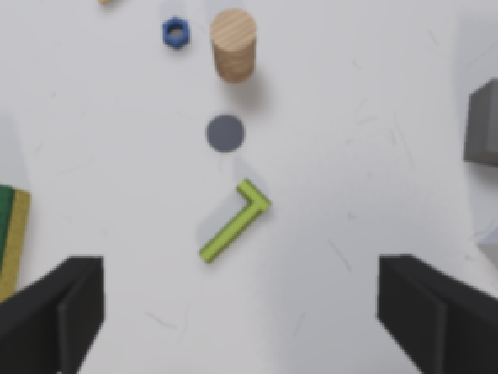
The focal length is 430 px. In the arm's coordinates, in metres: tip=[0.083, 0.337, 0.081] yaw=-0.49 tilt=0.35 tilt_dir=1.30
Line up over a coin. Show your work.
Coin: pixel (226, 133)
Spot straight below the gripper: (242, 276)
Offset right in the picture ≈ -0.007 m
Offset up in the picture ≈ 0.080 m
Picture right, in the arm's axes = (cos(yaw), sin(yaw)) = (cos(-0.49), sin(-0.49)) = (0.882, -0.471)
Picture up, in the arm's axes = (-sin(yaw), cos(yaw)) = (0.471, 0.882)
Move = offset right × picture right + offset up × picture up = -0.007 × (0.882, -0.471) + 0.080 × (0.471, 0.882) = (0.032, 0.074) m
Target = tip + move = (0.083, 0.337) + (0.032, 0.074) = (0.115, 0.411) m
Length of the move = √(0.032² + 0.074²) = 0.081 m
Lined up to begin with (within 0.02 m)? 0.081 ≥ 0.02, so no
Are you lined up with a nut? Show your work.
Nut: pixel (175, 26)
Spot straight below the gripper: (242, 276)
Offset right in the picture ≈ -0.038 m
Offset up in the picture ≈ 0.148 m
Picture right, in the arm's axes = (cos(yaw), sin(yaw)) = (cos(-0.49), sin(-0.49)) = (0.882, -0.471)
Picture up, in the arm's axes = (-sin(yaw), cos(yaw)) = (0.471, 0.882)
Move = offset right × picture right + offset up × picture up = -0.038 × (0.882, -0.471) + 0.148 × (0.471, 0.882) = (0.036, 0.148) m
Target = tip + move = (0.083, 0.337) + (0.036, 0.148) = (0.119, 0.485) m
Length of the move = √(0.036² + 0.148²) = 0.152 m
Lined up (within 0.02 m)? 0.152 ≥ 0.02, so no
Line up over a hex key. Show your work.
Hex key: pixel (236, 221)
Spot straight below the gripper: (242, 276)
Offset right in the picture ≈ -0.003 m
Offset up in the picture ≈ 0.028 m
Picture right, in the arm's axes = (cos(yaw), sin(yaw)) = (cos(-0.49), sin(-0.49)) = (0.882, -0.471)
Picture up, in the arm's axes = (-sin(yaw), cos(yaw)) = (0.471, 0.882)
Move = offset right × picture right + offset up × picture up = -0.003 × (0.882, -0.471) + 0.028 × (0.471, 0.882) = (0.011, 0.026) m
Target = tip + move = (0.083, 0.337) + (0.011, 0.026) = (0.094, 0.363) m
Length of the move = √(0.011² + 0.026²) = 0.028 m
Lined up to begin with (within 0.02 m)? 0.028 ≥ 0.02, so no
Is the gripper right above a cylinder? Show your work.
Cylinder: pixel (234, 44)
Spot straight below the gripper: (242, 276)
Offset right in the picture ≈ -0.001 m
Offset up in the picture ≈ 0.115 m
Picture right, in the arm's axes = (cos(yaw), sin(yaw)) = (cos(-0.49), sin(-0.49)) = (0.882, -0.471)
Picture up, in the arm's axes = (-sin(yaw), cos(yaw)) = (0.471, 0.882)
Move = offset right × picture right + offset up × picture up = -0.001 × (0.882, -0.471) + 0.115 × (0.471, 0.882) = (0.053, 0.102) m
Target = tip + move = (0.083, 0.337) + (0.053, 0.102) = (0.136, 0.439) m
Length of the move = √(0.053² + 0.102²) = 0.115 m
Lined up (within 0.02 m)? 0.115 ≥ 0.02, so no
